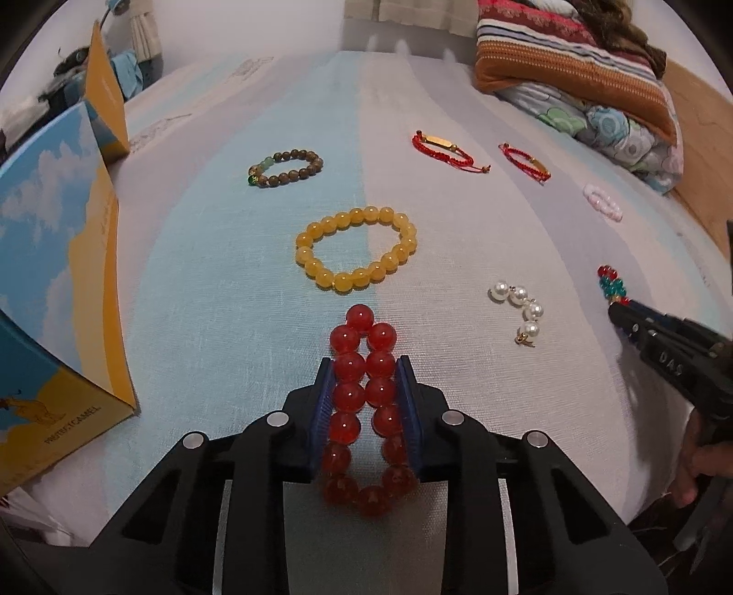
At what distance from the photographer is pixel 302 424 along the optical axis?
73 mm

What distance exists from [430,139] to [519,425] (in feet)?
0.942

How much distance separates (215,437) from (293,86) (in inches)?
25.20

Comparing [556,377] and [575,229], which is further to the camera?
[575,229]

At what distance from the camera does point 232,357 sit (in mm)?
120

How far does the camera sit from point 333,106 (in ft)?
1.163

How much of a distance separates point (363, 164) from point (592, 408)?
0.815ft

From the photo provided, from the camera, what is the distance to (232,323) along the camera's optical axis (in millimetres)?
130

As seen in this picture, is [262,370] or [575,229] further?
[575,229]

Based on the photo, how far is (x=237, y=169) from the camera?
8.35 inches

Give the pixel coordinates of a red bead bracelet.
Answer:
(364, 403)

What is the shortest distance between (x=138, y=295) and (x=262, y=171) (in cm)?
13.8

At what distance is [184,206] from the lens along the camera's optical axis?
17.9cm

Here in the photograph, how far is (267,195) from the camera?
0.188 m

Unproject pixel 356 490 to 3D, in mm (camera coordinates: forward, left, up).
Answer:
(91, 3, -74)

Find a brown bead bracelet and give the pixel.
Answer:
[287, 168]

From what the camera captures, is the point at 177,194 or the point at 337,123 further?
the point at 337,123

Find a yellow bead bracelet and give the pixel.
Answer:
(358, 247)

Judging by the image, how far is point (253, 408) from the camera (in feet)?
0.355

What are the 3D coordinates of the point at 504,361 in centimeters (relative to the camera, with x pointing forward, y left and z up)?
(12.8, -7.1, -3.1)
